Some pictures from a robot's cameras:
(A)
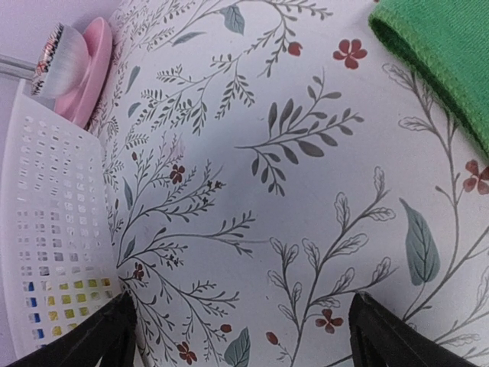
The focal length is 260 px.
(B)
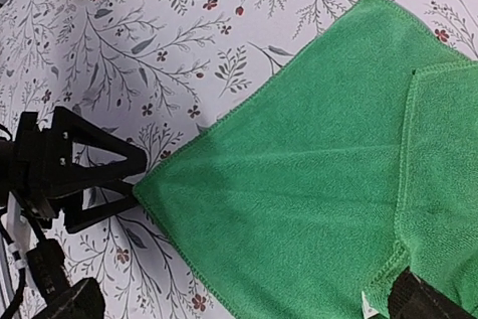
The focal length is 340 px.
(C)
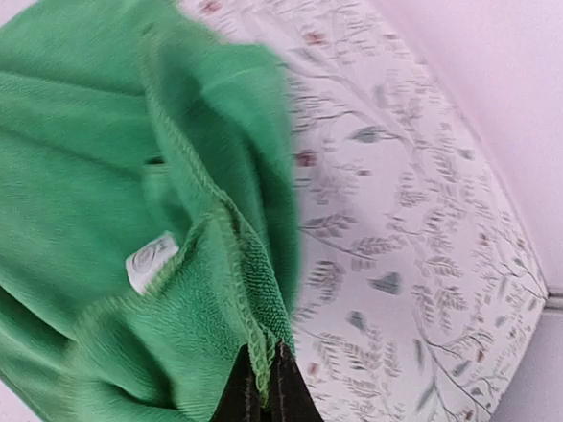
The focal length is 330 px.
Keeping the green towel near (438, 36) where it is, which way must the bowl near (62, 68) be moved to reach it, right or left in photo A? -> right
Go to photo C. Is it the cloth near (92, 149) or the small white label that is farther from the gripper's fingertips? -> cloth
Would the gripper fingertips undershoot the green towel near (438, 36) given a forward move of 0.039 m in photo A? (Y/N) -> N.
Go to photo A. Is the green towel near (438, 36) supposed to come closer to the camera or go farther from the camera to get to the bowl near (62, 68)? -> farther
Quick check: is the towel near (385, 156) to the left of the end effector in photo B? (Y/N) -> N.
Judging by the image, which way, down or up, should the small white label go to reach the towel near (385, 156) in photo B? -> up
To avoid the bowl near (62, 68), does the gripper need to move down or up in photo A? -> down
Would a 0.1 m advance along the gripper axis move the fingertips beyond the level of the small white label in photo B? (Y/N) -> Y.
